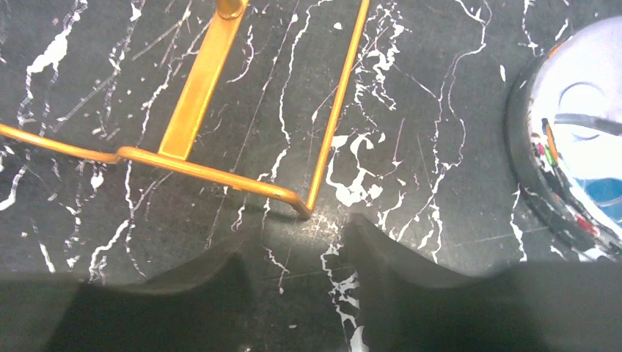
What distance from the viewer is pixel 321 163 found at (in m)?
0.17

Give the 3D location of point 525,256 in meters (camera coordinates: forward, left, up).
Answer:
(0.164, -0.112, -0.040)

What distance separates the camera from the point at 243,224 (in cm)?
16.5

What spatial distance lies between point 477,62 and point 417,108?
1.93 inches

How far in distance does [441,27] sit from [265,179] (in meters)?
0.14

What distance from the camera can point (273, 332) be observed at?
153 millimetres

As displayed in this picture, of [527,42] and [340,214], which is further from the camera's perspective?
[527,42]

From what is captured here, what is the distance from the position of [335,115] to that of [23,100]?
176mm

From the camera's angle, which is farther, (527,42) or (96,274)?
(527,42)

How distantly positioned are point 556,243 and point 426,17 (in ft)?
0.49

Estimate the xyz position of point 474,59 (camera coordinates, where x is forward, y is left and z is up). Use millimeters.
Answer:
(190, -98, 72)

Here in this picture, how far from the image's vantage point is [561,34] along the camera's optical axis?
0.642 feet

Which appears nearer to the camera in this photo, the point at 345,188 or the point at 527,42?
the point at 345,188

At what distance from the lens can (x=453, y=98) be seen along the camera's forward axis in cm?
18.4

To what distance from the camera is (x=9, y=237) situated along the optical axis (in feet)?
0.53

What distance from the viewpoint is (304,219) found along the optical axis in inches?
6.54

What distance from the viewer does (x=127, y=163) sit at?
17.1 centimetres

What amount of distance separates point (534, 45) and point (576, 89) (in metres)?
0.04

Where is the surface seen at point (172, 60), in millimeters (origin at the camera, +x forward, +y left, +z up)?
(186, 82, 70)

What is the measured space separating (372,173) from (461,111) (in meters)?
0.07

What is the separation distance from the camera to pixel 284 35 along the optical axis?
191mm
